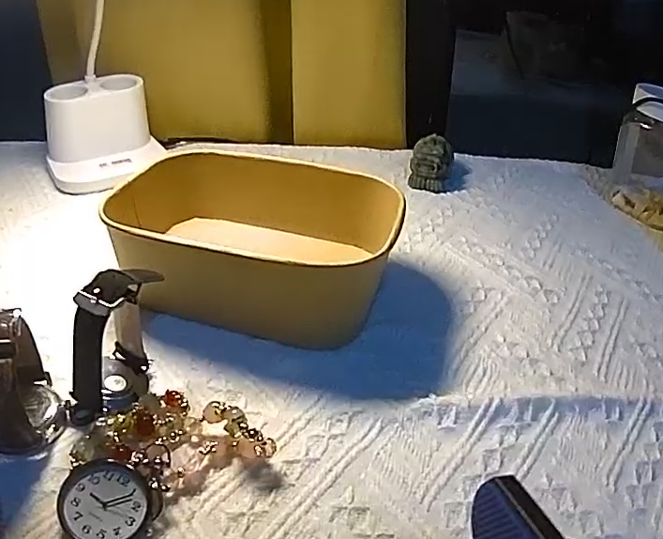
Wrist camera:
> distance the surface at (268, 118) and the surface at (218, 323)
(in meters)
Somewhere around 0.307 meters.
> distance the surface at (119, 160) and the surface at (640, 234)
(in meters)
Somewhere around 0.458 meters.
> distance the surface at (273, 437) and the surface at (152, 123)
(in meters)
Somewhere around 0.392 meters.
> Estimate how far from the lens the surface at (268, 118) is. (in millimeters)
About 556 millimeters from the camera.
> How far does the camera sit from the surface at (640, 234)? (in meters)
0.447 meters from the camera.
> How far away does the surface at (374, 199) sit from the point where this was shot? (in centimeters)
Its depth is about 35.6 centimeters.
